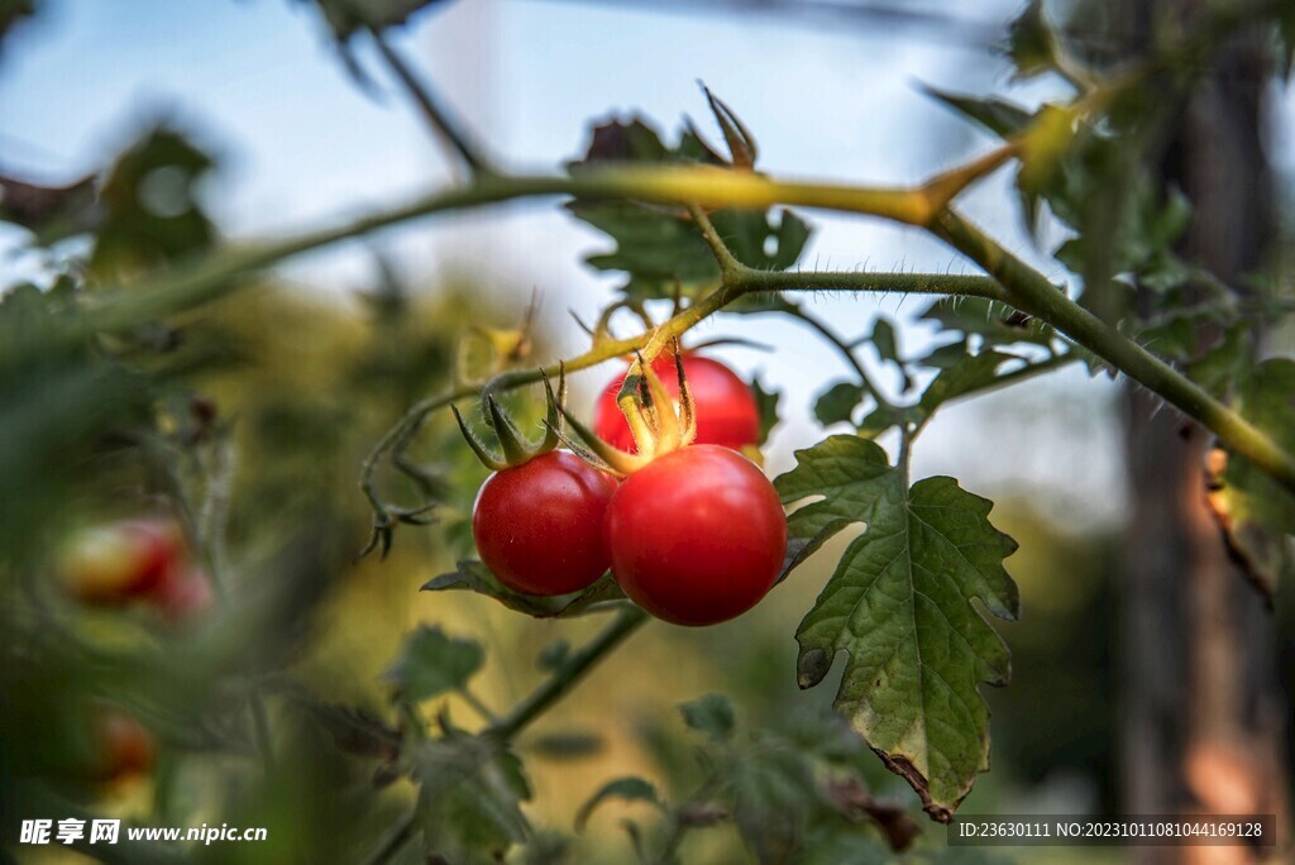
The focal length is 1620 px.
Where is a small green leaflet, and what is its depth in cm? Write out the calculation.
Location: (904, 611)
Edges: (858, 438), (951, 816)
Apparent size = sqrt((951 - 858)^2 + (816 - 438)^2) = 389 px
Physical size ≈ 6.4 cm
Distance from the camera = focal length * physical size / apparent size = 1620 * 6.4 / 389 = 26.7 cm
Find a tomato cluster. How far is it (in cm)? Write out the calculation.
Location: (649, 512)
Edges: (478, 541), (770, 487)
Apparent size = sqrt((770 - 478)^2 + (541 - 487)^2) = 297 px
Physical size ≈ 4.6 cm
Distance from the camera = focal length * physical size / apparent size = 1620 * 4.6 / 297 = 25.1 cm
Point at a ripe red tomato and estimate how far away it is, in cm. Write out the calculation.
Location: (697, 535)
Edges: (616, 581), (774, 491)
Apparent size = sqrt((774 - 616)^2 + (581 - 491)^2) = 182 px
Physical size ≈ 2.7 cm
Distance from the camera = focal length * physical size / apparent size = 1620 * 2.7 / 182 = 24.0 cm
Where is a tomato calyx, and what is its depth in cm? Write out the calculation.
Location: (641, 419)
Edges: (586, 458), (687, 386)
Apparent size = sqrt((687 - 586)^2 + (458 - 386)^2) = 124 px
Physical size ≈ 2.0 cm
Distance from the camera = focal length * physical size / apparent size = 1620 * 2.0 / 124 = 26.1 cm
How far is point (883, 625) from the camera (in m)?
0.267
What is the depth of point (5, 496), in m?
0.156
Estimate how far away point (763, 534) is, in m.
0.245
